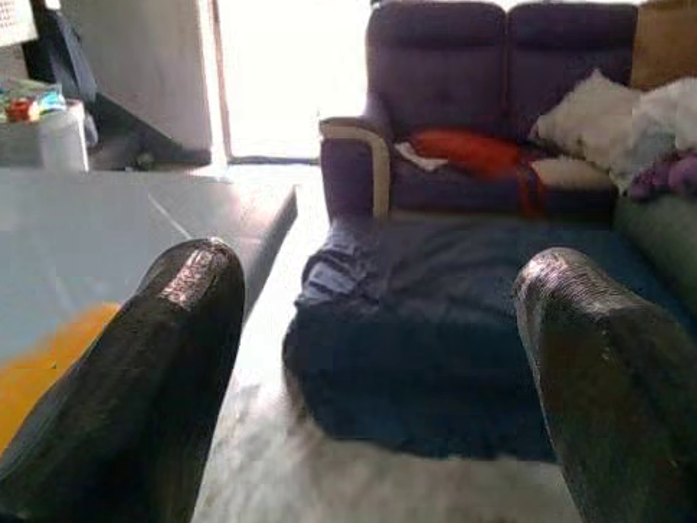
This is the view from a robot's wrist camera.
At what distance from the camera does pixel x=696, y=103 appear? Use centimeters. 120.7 cm
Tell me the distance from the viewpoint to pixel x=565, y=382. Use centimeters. 8.4 cm
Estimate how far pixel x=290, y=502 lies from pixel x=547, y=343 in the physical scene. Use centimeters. 105.9 cm
